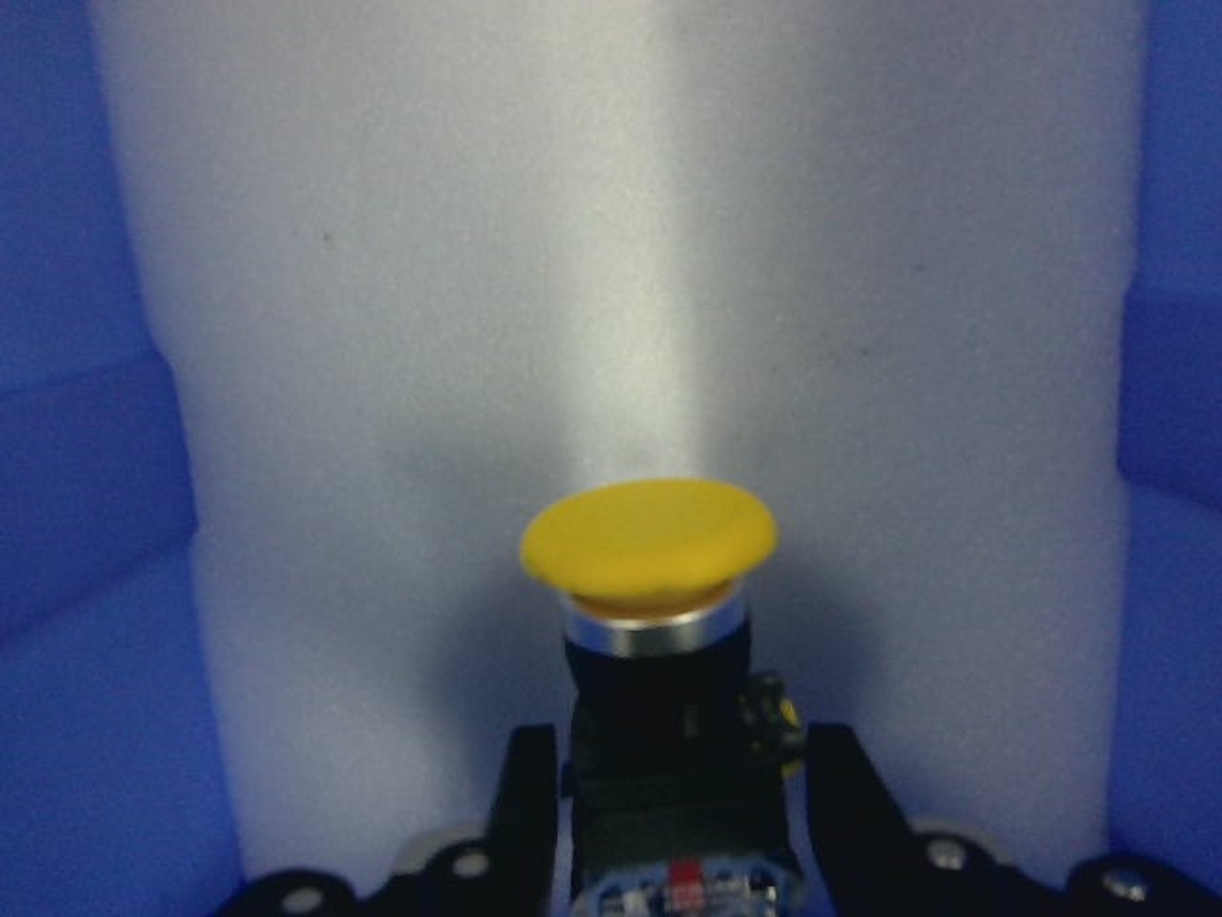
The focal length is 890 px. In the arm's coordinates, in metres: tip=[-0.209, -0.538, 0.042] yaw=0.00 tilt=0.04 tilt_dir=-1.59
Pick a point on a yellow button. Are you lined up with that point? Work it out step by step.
Yellow button: pixel (638, 543)
Going straight down, the gripper lands at: (680, 778)
Gap right in the picture ~ -0.007 m
Gap up in the picture ~ 0.048 m
Picture right, in the arm's axes = (cos(yaw), sin(yaw)) = (cos(0.00), sin(0.00)) = (1.000, 0.000)
Picture up, in the arm's axes = (-sin(yaw), cos(yaw)) = (0.000, 1.000)
Move = gap right * picture right + gap up * picture up = -0.007 * (1.000, 0.000) + 0.048 * (0.000, 1.000) = (-0.007, 0.048) m
Target = tip + move = (-0.209, -0.538) + (-0.007, 0.048) = (-0.216, -0.490) m
Length of the move = sqrt((-0.007)**2 + 0.048**2) = 0.049 m
Lined up (within 0.02 m)? 0.049 >= 0.02, so no
